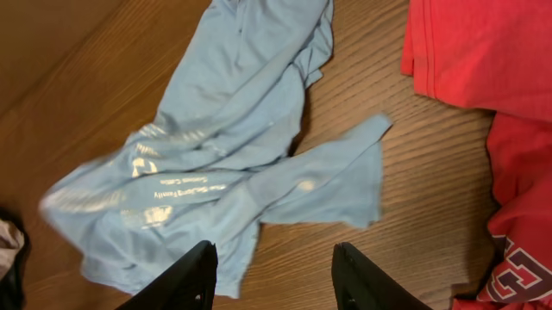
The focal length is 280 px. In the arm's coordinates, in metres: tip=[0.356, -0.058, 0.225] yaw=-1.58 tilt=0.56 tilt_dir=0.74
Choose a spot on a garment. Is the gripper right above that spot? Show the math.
Garment: at (202, 179)
Where the gripper would land: (357, 180)
Gap right in the picture ≈ -0.194 m
Gap up in the picture ≈ -0.006 m
Picture right, in the arm's axes = (cos(yaw), sin(yaw)) = (cos(-1.58), sin(-1.58)) = (-0.009, -1.000)
Picture up, in the arm's axes = (-sin(yaw), cos(yaw)) = (1.000, -0.009)
Move = gap right × picture right + gap up × picture up = -0.194 × (-0.009, -1.000) + (-0.006) × (1.000, -0.009) = (-0.004, 0.194) m
New position = tip + move = (0.356, -0.058) + (-0.004, 0.194) = (0.352, 0.136) m
Distance to move = √((-0.004)² + 0.194²) = 0.194 m
Lined up (within 0.02 m)? 0.194 ≥ 0.02, so no
